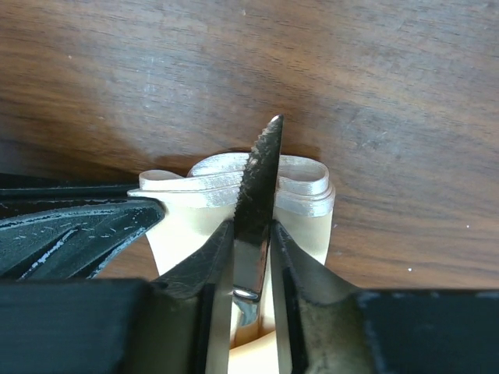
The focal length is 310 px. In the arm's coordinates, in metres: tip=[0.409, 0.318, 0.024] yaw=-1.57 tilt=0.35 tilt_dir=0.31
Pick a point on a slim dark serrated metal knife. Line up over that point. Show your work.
Slim dark serrated metal knife: pixel (257, 179)
Going straight down, the gripper lands at: (252, 228)
Offset right in the image ≈ 0.003 m
Offset up in the image ≈ 0.030 m
Image right, in the arm's axes = (cos(yaw), sin(yaw)) = (cos(-1.57), sin(-1.57)) = (0.001, -1.000)
Image up, in the arm's axes = (-sin(yaw), cos(yaw)) = (1.000, 0.001)
Move = offset right * image right + offset up * image up = 0.003 * (0.001, -1.000) + 0.030 * (1.000, 0.001) = (0.030, -0.003) m
New position = tip + move = (0.409, 0.318) + (0.030, -0.003) = (0.439, 0.315) m
Distance to move = sqrt(0.030^2 + (-0.003)^2) = 0.030 m
Lined up to begin with (within 0.02 m)? 0.030 >= 0.02, so no
